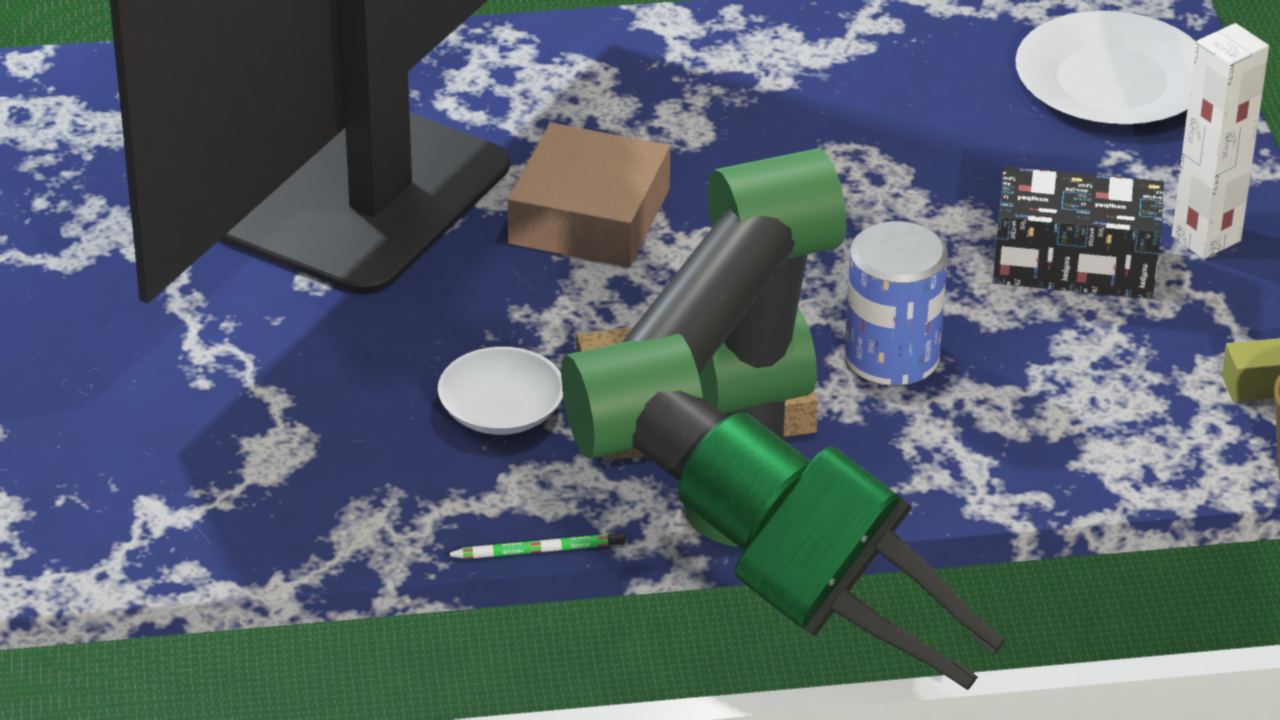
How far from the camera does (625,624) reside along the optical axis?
3698mm

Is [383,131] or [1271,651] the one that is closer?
[1271,651]

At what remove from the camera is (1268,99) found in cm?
440.9

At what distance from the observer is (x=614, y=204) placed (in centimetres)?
293.6

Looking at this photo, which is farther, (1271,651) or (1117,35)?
(1117,35)

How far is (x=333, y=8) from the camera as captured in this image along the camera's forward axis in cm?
286.1

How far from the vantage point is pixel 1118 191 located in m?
2.919

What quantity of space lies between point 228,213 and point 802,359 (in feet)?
1.632

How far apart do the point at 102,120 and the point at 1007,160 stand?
762mm

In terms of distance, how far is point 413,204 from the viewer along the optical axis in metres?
2.993

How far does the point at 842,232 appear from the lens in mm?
2490

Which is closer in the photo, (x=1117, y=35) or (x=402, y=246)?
(x=402, y=246)

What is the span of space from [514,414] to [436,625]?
0.929 metres

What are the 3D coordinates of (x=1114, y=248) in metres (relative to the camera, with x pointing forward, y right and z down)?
(2.896, 0.375, -0.088)

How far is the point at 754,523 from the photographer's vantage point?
232.2 centimetres

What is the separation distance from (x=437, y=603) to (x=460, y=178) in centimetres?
47.7

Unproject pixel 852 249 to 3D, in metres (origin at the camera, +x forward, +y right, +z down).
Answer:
(2.794, 0.162, -0.084)
